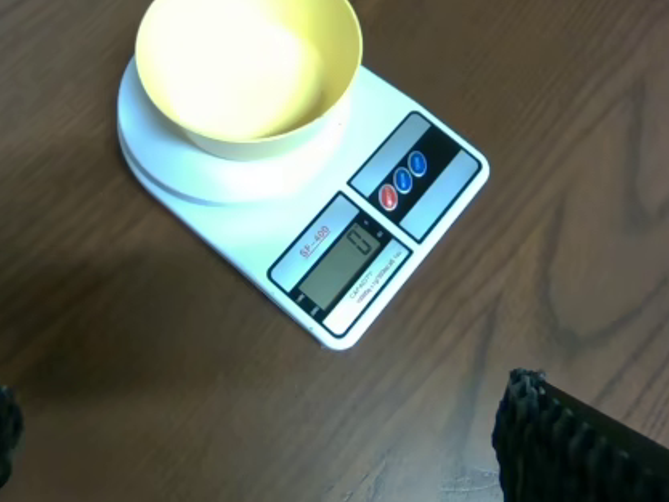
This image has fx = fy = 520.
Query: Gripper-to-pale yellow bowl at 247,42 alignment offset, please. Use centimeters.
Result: The move is 0.8 cm to the left and 3.3 cm up.
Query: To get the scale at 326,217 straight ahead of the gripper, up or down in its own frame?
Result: In the end effector's frame, the vertical direction toward the scale at 326,217 is down.
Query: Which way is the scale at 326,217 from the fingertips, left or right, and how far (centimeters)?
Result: My estimate is 3.8 cm to the right.
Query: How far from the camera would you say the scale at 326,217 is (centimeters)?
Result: It's 30.1 cm away.
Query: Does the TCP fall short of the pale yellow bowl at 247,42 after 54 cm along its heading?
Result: nope
